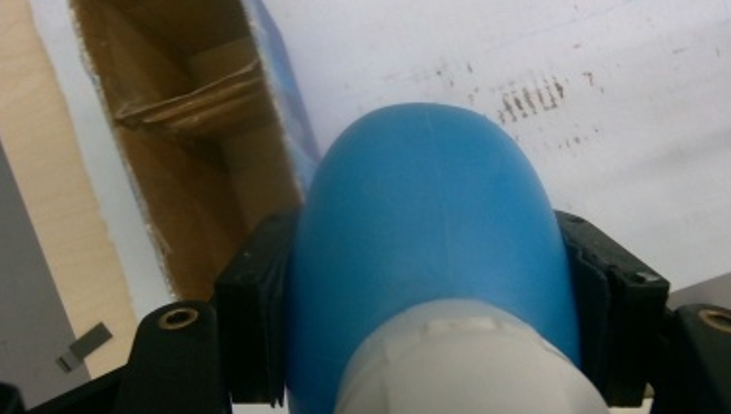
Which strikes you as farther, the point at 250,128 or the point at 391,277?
the point at 250,128

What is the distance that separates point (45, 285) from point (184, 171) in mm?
1116

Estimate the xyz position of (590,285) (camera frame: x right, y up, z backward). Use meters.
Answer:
(0.044, -0.015, -0.080)

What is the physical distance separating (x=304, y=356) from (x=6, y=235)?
4.714 feet

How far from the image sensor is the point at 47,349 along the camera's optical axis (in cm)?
115.9

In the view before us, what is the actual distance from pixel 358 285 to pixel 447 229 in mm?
19

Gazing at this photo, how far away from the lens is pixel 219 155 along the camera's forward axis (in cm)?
41.2

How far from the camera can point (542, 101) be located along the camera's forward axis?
423 millimetres

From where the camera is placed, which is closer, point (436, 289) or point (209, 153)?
point (436, 289)

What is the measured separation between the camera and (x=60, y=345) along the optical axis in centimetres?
115.6

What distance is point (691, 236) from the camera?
42.6cm

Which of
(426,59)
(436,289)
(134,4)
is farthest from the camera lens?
(426,59)

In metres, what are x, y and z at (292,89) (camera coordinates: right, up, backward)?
(-0.063, 0.103, -0.372)

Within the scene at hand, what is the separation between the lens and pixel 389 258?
0.244ft

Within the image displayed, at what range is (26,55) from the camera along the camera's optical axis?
0.449 m

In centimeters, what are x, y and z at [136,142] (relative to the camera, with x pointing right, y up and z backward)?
(-15.2, 4.3, -28.2)

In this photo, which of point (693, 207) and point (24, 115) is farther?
point (24, 115)

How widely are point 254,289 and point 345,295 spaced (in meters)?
0.016

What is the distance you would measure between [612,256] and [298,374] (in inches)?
2.53

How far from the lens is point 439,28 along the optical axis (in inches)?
16.60

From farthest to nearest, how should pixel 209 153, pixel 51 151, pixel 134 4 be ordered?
pixel 51 151 > pixel 209 153 > pixel 134 4

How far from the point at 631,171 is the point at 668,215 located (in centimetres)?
6.2

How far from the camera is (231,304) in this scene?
0.074 m
